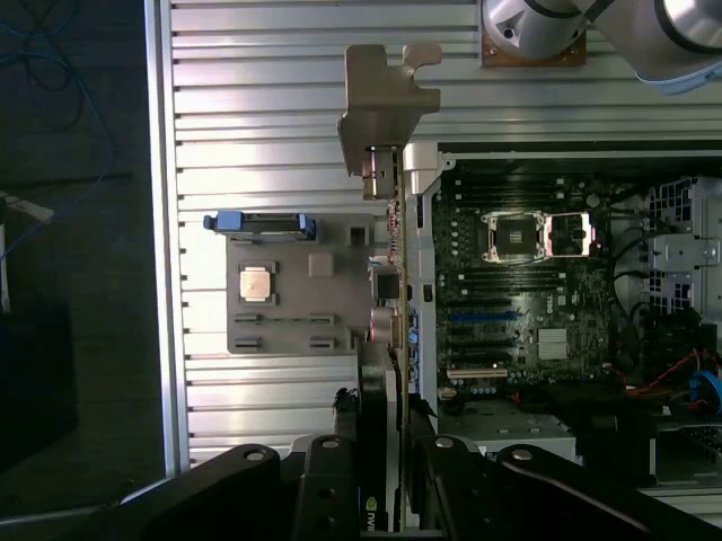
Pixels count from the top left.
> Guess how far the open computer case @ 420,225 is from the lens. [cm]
51.1
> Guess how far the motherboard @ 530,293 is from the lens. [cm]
65.1
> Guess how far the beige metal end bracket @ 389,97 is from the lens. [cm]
11.8
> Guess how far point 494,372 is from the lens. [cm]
64.4
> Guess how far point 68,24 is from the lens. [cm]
145.6
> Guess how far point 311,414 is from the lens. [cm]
66.8
